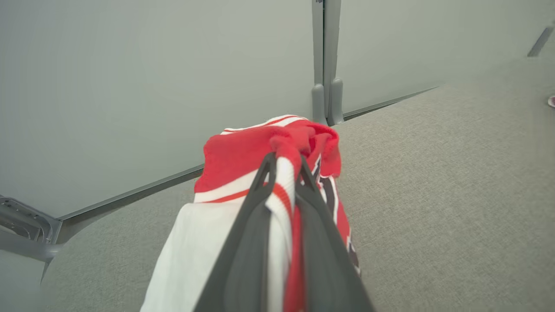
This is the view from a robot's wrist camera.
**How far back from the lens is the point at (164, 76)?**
around 498 mm

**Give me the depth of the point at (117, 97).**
around 493 mm

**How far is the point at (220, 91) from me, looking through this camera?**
around 573 mm

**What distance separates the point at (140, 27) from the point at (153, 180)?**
around 483 mm

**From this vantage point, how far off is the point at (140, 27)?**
around 416 mm

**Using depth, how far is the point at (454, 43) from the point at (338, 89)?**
around 468 mm

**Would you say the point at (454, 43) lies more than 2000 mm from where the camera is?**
nope

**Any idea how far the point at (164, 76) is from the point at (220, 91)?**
around 139 mm

